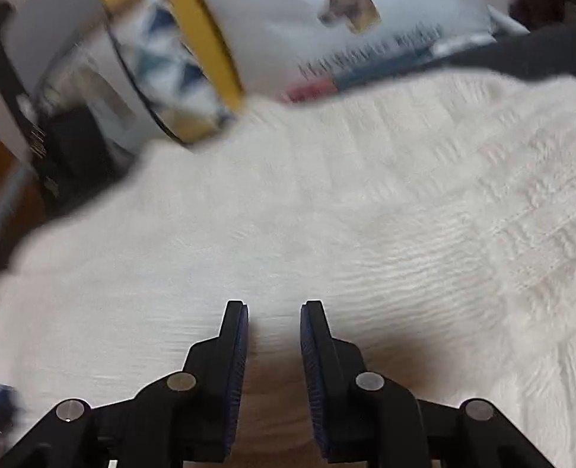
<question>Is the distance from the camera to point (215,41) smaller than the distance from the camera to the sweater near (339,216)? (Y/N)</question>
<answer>N</answer>
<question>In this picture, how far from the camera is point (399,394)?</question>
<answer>around 2.9 inches</answer>
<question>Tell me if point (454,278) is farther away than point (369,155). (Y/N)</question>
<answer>N</answer>
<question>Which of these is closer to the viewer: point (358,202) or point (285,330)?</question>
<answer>point (285,330)</answer>
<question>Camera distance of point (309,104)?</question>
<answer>around 9.8 inches</answer>
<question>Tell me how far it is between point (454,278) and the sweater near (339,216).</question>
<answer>around 2.4 inches</answer>
